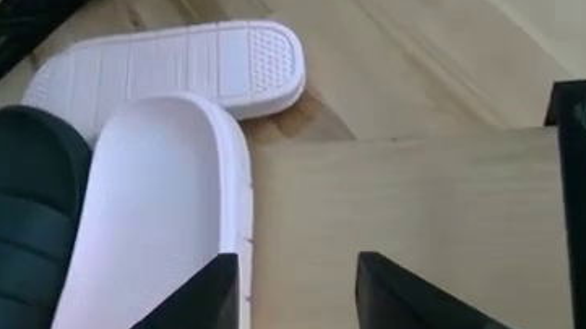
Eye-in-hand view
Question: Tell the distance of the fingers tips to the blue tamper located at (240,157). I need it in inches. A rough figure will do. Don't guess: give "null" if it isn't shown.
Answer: null

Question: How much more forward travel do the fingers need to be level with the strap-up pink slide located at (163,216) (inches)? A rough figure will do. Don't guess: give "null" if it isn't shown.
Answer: 4 inches

